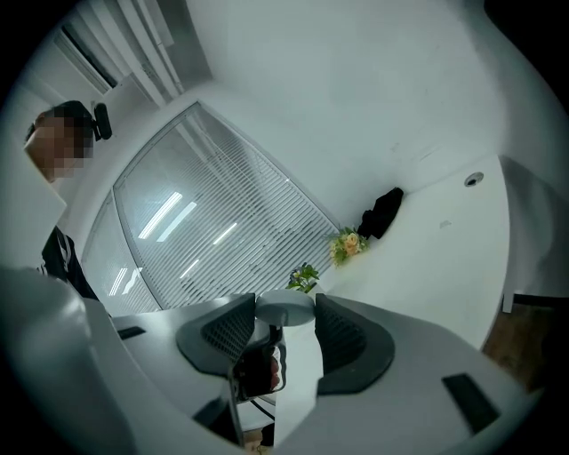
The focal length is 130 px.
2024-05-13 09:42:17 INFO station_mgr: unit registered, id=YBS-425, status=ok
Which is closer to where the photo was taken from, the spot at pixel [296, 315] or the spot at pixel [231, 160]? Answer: The spot at pixel [296, 315] is nearer.
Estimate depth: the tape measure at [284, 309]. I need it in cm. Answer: It's about 9.8 cm away.
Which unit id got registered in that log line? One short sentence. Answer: The registered unit id is YBS-425.
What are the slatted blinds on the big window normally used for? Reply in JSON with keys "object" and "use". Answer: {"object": "window blinds", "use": "controlling light and giving privacy"}
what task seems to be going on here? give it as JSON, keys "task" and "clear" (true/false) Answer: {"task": "no specific task can be made out; the gripper is in an office-like room near a white desk", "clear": false}
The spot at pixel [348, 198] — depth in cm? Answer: 65.9 cm.
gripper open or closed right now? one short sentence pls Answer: The gripper looks open, with a gap between its two dark jaws.
